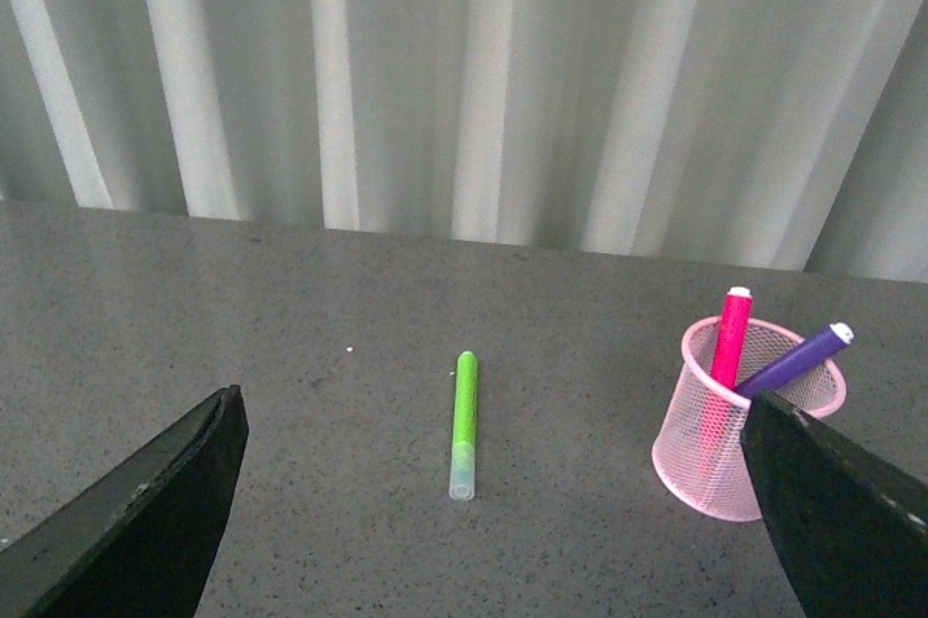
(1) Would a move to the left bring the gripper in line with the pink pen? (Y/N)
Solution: N
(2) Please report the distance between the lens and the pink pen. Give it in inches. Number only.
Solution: 13.7
